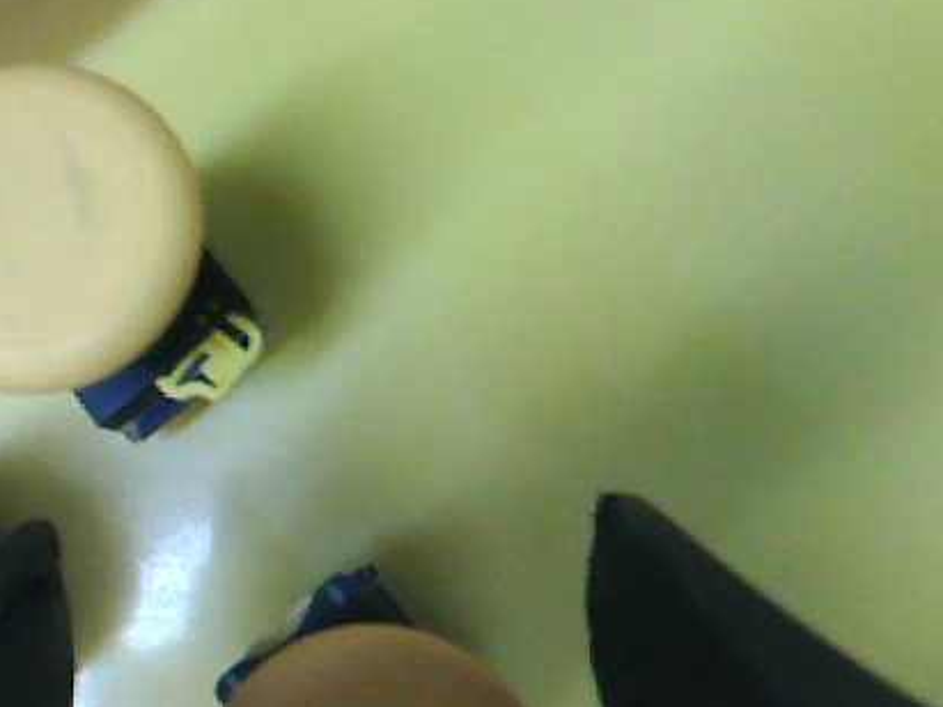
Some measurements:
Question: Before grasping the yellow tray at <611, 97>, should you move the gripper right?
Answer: Yes.

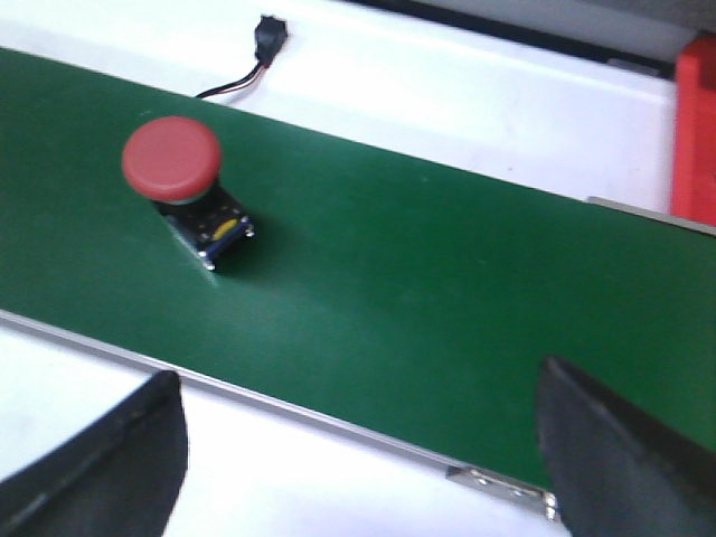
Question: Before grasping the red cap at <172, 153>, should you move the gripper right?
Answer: No.

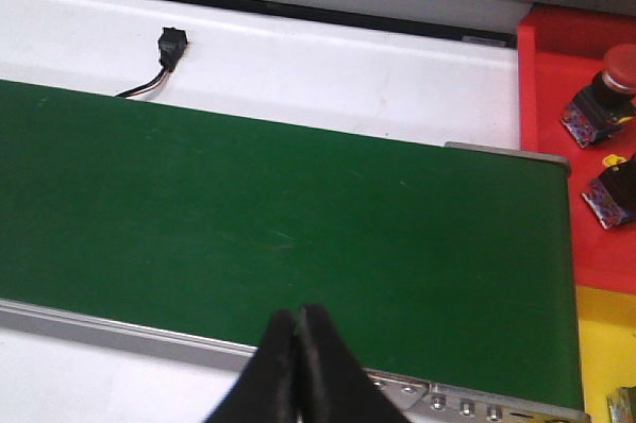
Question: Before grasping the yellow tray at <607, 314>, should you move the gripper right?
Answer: Yes.

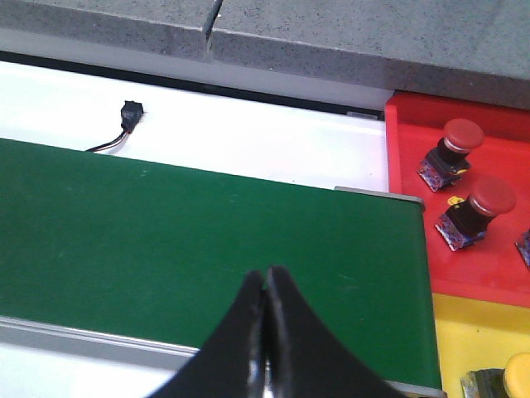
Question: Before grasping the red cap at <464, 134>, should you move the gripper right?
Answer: Yes.

